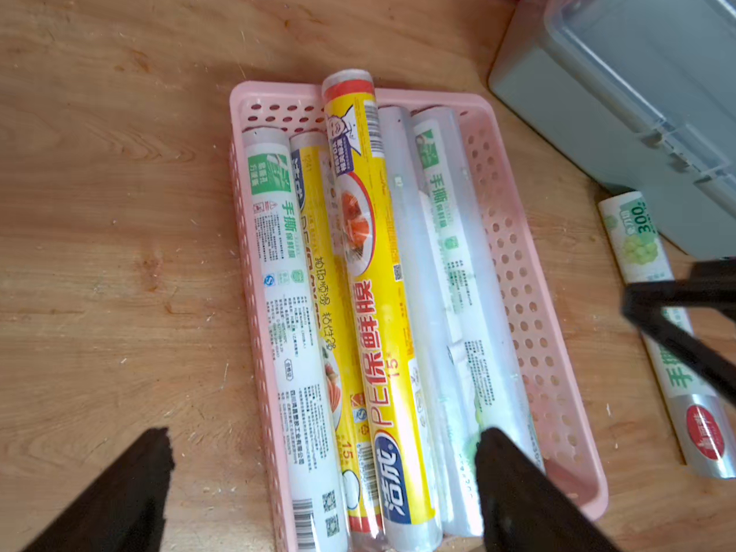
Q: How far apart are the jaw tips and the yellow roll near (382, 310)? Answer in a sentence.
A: The Euclidean distance from the gripper fingertips to the yellow roll near (382, 310) is 17.8 centimetres.
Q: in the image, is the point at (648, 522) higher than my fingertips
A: No.
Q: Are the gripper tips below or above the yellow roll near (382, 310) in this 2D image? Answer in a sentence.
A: The gripper tips appear below the yellow roll near (382, 310) in the 2D image.
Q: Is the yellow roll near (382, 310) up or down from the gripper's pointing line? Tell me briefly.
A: Move down.
